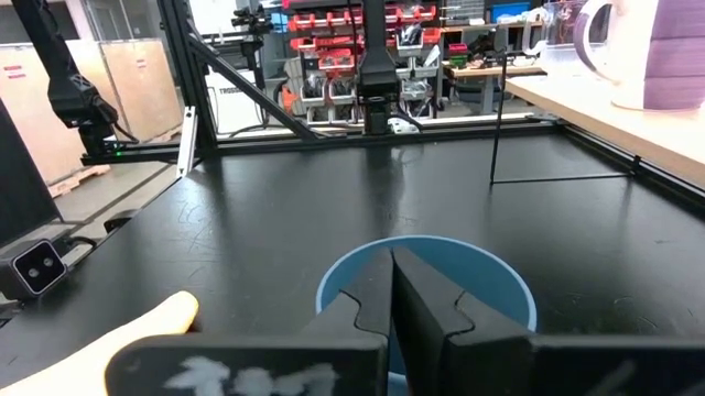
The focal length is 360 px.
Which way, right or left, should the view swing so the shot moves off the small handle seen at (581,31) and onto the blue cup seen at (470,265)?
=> left
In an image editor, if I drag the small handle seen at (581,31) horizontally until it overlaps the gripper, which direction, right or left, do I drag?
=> left
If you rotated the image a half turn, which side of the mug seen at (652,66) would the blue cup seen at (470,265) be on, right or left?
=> right
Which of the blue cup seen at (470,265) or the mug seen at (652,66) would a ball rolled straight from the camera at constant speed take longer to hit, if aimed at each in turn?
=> the mug
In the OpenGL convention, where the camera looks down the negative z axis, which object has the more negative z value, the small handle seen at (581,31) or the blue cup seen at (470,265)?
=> the small handle
